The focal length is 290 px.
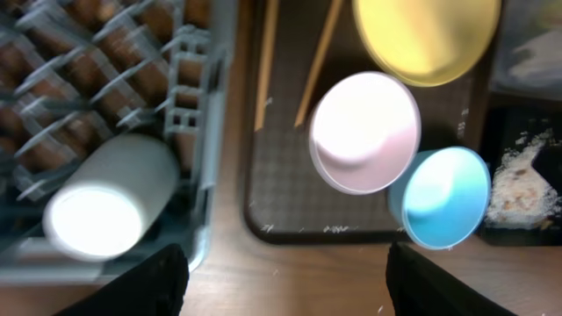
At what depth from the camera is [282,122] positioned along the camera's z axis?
1.000 ft

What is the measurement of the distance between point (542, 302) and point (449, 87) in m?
0.41

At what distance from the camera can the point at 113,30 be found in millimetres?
243

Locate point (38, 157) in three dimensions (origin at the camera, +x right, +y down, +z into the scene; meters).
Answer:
(-0.217, -0.001, 0.250)

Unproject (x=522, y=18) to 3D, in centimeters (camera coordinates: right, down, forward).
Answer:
(30.1, -17.6, 35.5)

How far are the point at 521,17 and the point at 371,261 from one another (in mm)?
361

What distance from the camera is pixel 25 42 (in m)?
0.23

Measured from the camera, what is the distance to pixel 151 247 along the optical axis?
22.6cm

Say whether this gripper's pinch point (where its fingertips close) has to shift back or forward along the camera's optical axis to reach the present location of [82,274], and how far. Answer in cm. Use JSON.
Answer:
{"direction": "forward", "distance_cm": 9.2}

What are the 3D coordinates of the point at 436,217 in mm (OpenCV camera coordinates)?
(199, 76, 367)

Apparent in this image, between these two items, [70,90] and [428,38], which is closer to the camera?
[70,90]

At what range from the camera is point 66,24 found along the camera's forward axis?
9.26 inches

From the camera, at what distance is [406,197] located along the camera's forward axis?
30.5cm

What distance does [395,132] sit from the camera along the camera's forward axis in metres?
0.31

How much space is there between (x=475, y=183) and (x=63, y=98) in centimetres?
44.1

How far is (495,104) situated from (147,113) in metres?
0.42

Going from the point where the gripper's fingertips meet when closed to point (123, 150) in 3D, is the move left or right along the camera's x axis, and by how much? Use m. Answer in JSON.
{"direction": "left", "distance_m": 0.124}

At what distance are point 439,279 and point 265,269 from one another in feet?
0.94

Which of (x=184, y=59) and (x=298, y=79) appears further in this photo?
(x=298, y=79)

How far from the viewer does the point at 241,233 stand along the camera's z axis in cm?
31.4

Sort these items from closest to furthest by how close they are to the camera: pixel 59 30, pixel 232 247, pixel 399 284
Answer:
pixel 399 284, pixel 59 30, pixel 232 247

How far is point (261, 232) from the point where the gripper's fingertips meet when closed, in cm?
22.8

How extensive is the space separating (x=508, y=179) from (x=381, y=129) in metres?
0.23

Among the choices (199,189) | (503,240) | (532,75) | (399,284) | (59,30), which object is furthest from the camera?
(503,240)

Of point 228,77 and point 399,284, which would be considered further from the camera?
point 228,77

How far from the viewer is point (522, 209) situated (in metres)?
0.42

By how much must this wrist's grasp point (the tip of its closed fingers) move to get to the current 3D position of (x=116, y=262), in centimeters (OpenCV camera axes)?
(-12.0, 4.1, 11.0)
